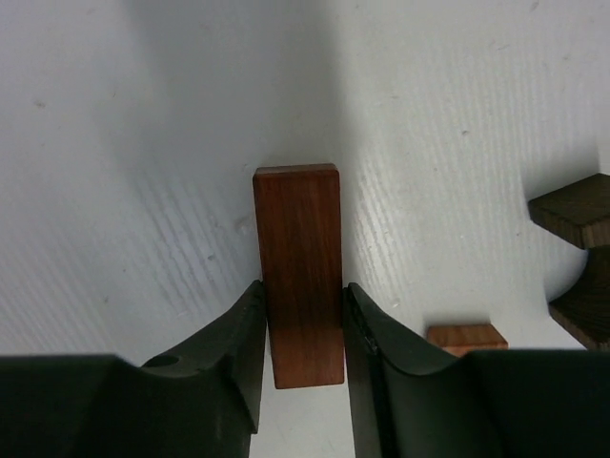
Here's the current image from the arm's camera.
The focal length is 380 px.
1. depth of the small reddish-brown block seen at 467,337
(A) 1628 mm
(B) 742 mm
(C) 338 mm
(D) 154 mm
D
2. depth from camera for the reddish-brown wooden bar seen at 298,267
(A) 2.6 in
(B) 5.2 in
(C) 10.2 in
B
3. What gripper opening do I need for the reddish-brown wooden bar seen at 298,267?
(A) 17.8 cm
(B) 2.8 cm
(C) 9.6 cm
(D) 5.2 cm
B
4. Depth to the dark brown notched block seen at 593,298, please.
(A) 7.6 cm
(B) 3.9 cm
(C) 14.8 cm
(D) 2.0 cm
C
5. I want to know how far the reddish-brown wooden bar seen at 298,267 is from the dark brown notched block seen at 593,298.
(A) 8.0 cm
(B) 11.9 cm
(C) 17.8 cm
B
